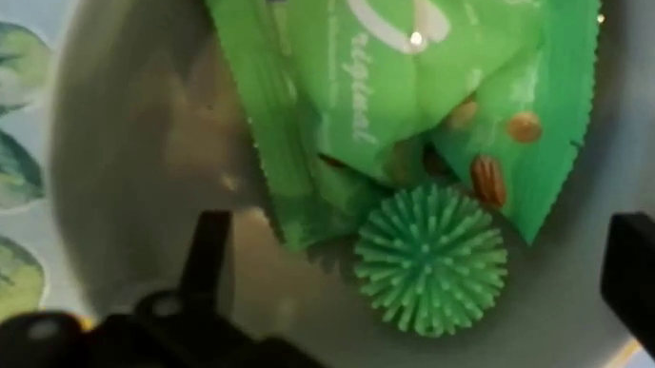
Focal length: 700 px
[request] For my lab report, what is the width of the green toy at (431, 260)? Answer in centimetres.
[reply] That'd be about 3.7 centimetres.
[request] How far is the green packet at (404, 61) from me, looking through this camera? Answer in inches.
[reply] 6.3 inches, roughly.
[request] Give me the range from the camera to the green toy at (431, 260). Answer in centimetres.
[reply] About 17.1 centimetres from the camera.
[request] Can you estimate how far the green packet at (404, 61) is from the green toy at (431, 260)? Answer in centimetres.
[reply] 5.0 centimetres
